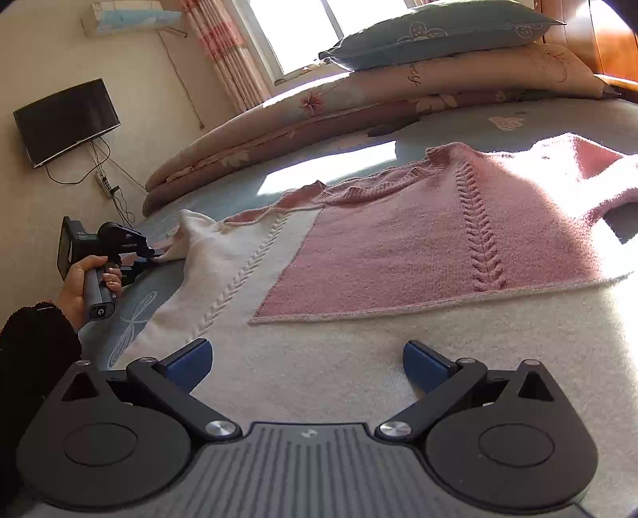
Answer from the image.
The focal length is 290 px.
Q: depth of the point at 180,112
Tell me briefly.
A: 2127 mm from the camera.
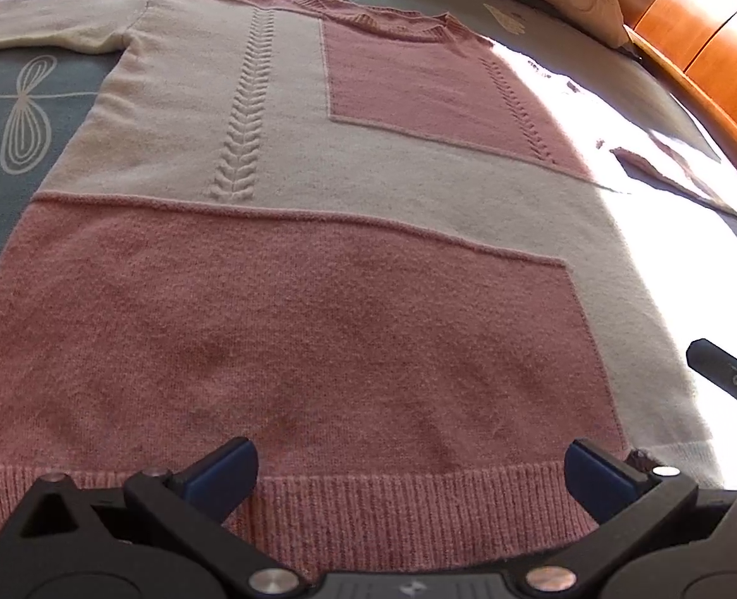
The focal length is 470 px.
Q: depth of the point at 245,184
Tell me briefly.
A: 232 mm from the camera.
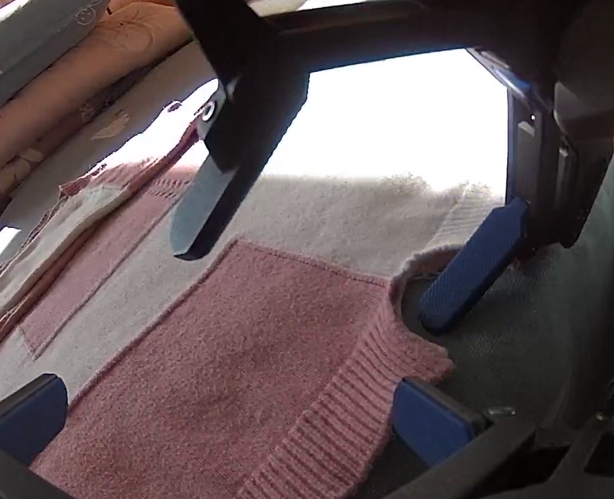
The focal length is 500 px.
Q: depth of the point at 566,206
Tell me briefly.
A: 168 mm from the camera.
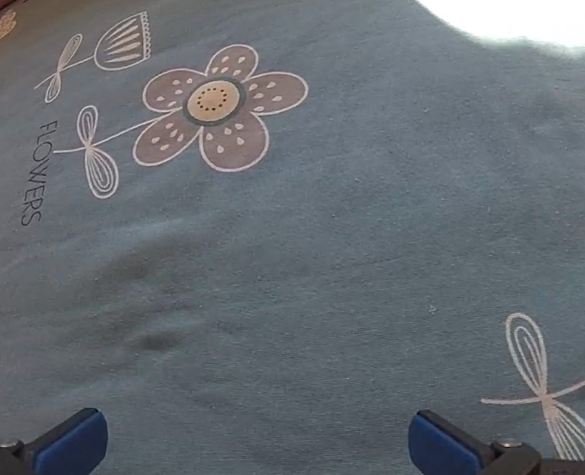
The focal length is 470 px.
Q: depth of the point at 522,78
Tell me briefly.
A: 383 mm from the camera.
